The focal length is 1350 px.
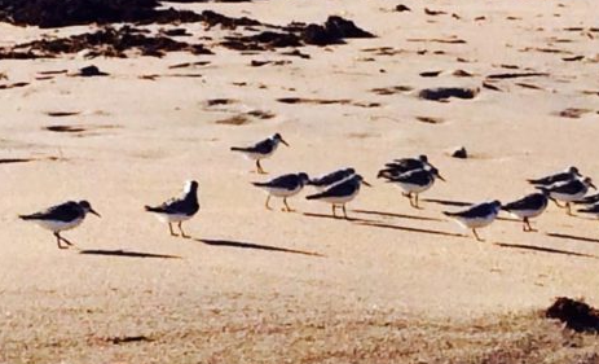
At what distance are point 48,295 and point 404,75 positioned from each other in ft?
40.9

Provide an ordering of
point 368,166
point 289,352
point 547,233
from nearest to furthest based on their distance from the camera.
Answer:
point 289,352, point 547,233, point 368,166

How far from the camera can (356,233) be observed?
11150mm

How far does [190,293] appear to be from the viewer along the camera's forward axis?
28.3 ft

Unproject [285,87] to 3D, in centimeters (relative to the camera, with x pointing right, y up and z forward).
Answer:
(-20, 134, 1919)

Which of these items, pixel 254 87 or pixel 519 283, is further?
pixel 254 87

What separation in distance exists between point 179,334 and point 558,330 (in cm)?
235

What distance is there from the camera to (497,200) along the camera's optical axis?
41.3 ft

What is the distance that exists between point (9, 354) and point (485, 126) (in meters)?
10.1

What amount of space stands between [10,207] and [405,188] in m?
3.50

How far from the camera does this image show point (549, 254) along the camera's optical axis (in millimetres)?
10673

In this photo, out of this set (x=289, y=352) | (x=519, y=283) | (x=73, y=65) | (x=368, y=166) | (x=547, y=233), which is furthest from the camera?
(x=73, y=65)

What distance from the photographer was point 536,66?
70.9ft

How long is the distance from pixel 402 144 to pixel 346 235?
15.4 ft

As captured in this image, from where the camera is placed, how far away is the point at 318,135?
16010 millimetres

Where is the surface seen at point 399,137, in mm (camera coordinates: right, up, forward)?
(1178, 520, 15919)

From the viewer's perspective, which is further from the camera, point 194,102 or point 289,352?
point 194,102

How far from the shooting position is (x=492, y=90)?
19.2 meters

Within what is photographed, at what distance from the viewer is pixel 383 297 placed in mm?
8860

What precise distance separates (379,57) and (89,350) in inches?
605

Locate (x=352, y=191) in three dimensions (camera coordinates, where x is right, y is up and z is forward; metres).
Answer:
(0.46, -0.08, 11.68)

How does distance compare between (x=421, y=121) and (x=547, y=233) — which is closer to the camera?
(x=547, y=233)

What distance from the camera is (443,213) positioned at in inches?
467
